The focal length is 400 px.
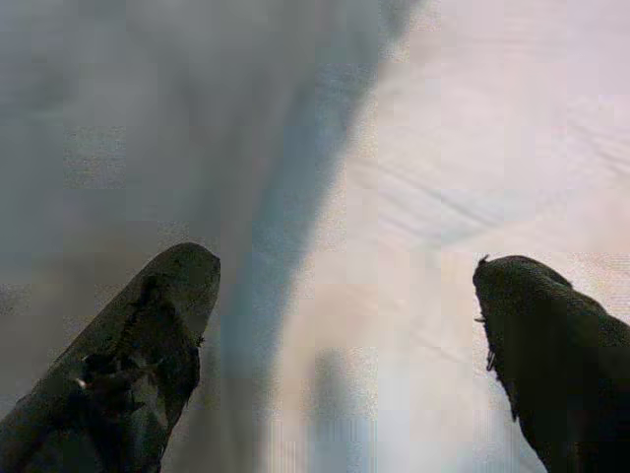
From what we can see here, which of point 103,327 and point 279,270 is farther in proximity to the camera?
point 279,270

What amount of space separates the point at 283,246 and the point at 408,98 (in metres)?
0.126

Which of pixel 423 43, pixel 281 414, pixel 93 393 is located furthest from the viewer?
pixel 423 43

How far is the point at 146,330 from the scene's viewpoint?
0.224ft

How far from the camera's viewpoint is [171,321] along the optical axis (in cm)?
7.5

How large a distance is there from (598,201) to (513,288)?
0.140 meters

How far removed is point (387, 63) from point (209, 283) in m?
0.235

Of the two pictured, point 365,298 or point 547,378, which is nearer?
point 547,378

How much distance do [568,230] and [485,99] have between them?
0.312 ft

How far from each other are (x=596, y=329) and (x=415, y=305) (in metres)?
0.129

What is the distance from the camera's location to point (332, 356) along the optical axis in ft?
0.648

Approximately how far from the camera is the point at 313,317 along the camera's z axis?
209mm

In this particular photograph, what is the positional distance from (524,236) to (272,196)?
0.462 ft

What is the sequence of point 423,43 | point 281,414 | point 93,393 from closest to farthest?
1. point 93,393
2. point 281,414
3. point 423,43

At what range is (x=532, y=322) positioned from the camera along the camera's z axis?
0.078 m

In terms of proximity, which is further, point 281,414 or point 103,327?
point 281,414

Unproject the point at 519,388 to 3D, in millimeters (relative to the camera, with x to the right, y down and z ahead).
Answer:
(42, 32, 82)

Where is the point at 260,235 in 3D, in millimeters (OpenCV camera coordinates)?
(-33, 1, 239)

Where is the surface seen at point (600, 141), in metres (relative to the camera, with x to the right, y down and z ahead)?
(0.145, -0.047, 0.203)

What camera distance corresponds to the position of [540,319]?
0.248 ft

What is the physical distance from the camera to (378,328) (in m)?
0.196

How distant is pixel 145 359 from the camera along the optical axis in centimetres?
6.6

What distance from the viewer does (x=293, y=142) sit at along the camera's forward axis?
0.263m
